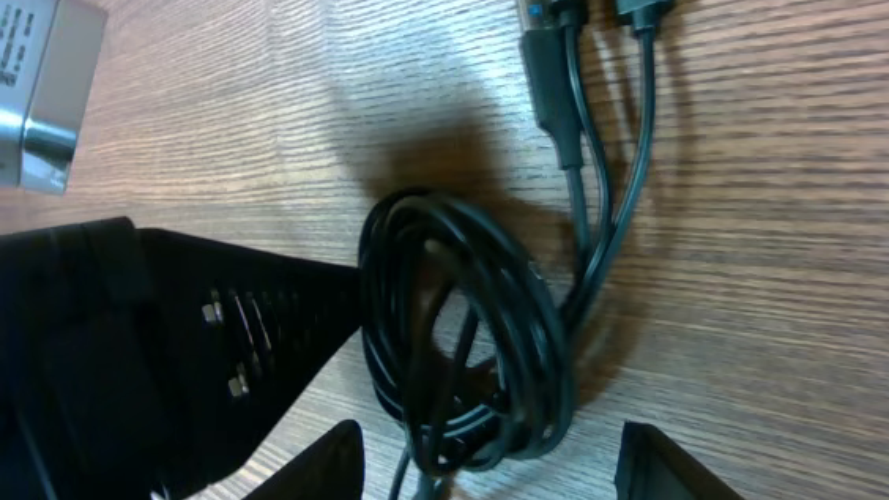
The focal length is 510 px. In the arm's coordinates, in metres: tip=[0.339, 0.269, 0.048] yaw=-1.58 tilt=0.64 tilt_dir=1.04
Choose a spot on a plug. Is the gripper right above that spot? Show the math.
Plug: pixel (647, 14)
Going straight down, the gripper lands at: (613, 361)
Gap right in the picture: about 0.009 m
Gap up in the picture: about 0.088 m
Picture right, in the arm's axes = (cos(yaw), sin(yaw)) = (cos(-1.58), sin(-1.58)) = (-0.009, -1.000)
Picture up, in the arm's axes = (-sin(yaw), cos(yaw)) = (1.000, -0.009)
Move = gap right * picture right + gap up * picture up = 0.009 * (-0.009, -1.000) + 0.088 * (1.000, -0.009) = (0.088, -0.010) m
Target = tip + move = (0.339, 0.269) + (0.088, -0.010) = (0.427, 0.259) m
Distance to move = sqrt(0.088^2 + (-0.010)^2) = 0.089 m
Lined up (within 0.02 m)? 0.089 >= 0.02, so no
